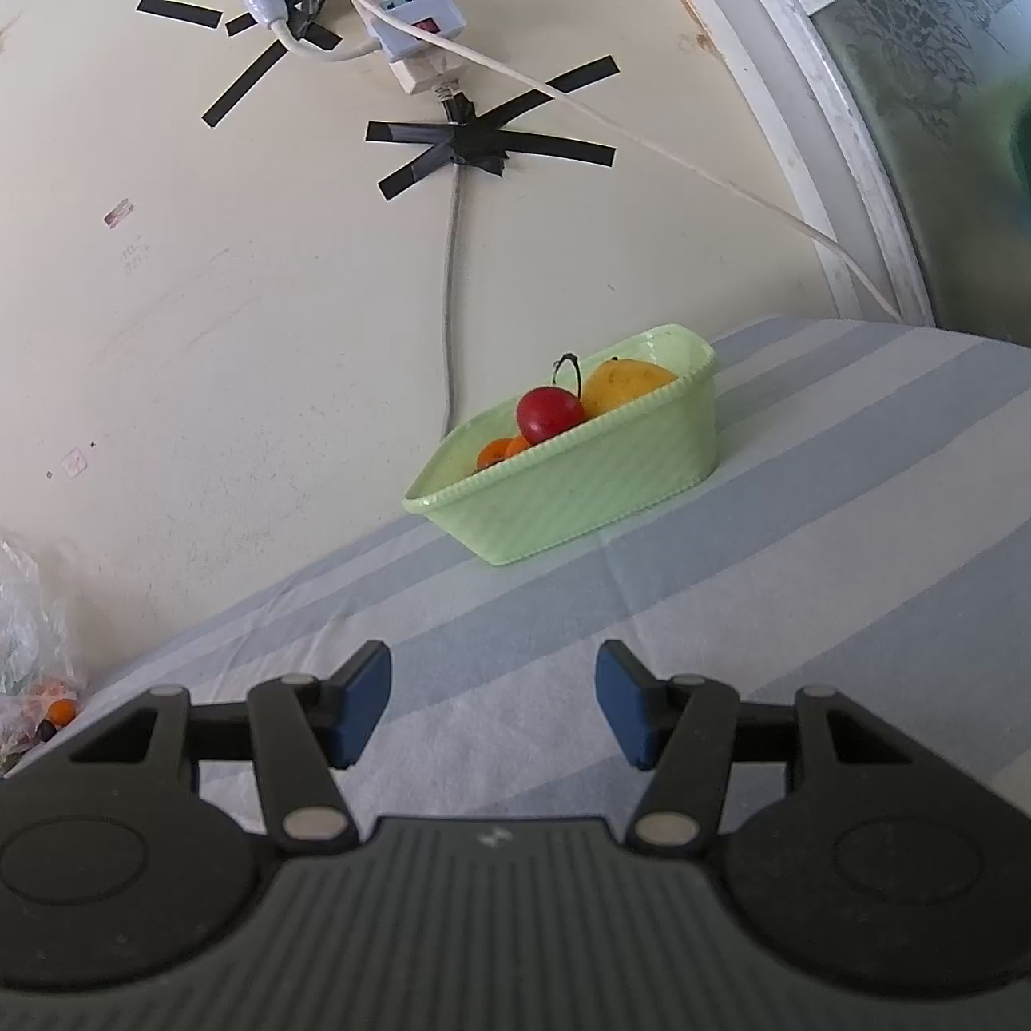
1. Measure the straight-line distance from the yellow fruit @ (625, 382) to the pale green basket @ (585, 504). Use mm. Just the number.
58
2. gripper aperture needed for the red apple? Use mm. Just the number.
29
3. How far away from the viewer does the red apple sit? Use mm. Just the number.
252
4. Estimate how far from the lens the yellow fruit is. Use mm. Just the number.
257
